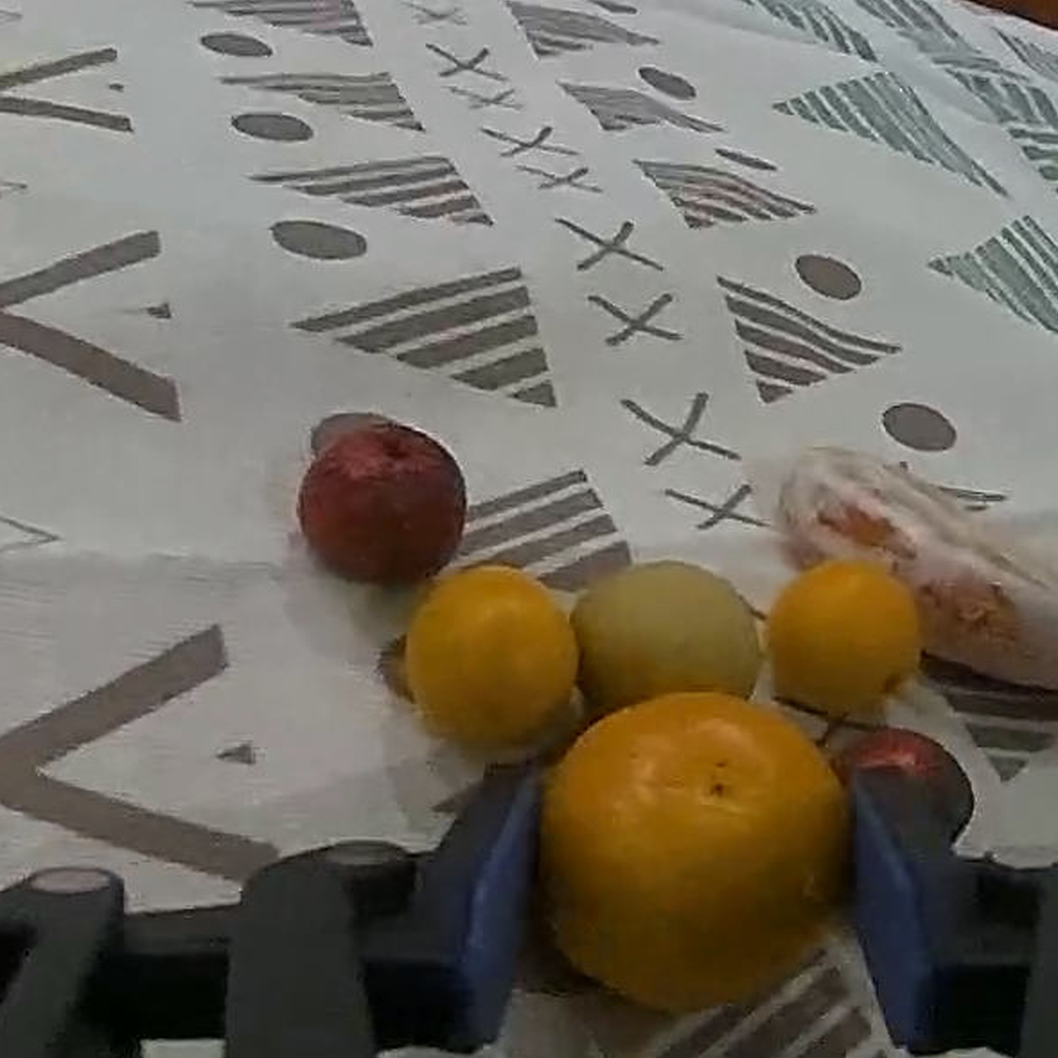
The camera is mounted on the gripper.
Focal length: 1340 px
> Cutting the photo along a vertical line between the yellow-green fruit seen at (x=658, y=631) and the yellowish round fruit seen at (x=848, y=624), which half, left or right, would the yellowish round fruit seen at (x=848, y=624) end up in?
right
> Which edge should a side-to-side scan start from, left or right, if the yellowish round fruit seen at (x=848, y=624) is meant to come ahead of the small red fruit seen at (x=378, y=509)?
right
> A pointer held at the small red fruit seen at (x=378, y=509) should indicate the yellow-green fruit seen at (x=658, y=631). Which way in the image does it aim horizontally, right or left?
right
